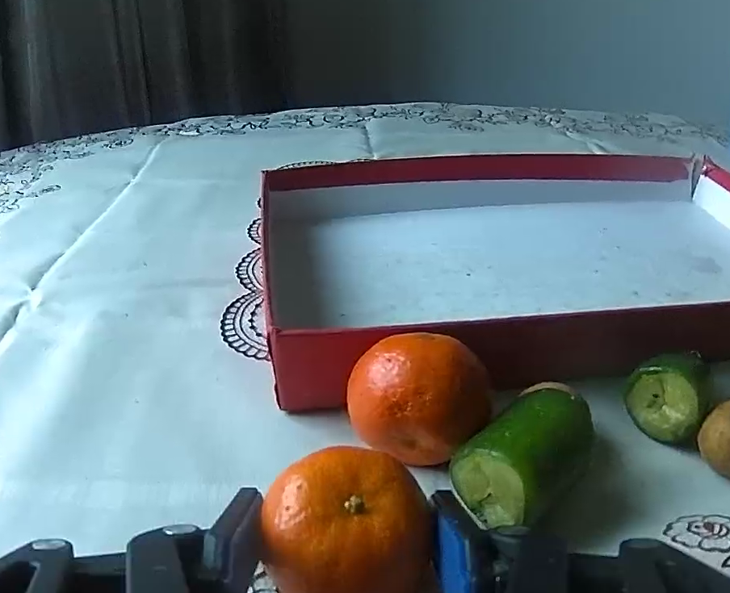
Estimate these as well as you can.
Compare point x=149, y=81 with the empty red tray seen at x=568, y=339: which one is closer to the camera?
empty red tray seen at x=568, y=339
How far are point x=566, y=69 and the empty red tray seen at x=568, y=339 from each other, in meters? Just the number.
1.141
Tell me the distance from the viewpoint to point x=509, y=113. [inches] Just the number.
26.1
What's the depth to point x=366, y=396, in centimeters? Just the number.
17.6
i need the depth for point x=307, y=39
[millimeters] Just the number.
1303
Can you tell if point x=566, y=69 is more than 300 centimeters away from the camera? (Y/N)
N
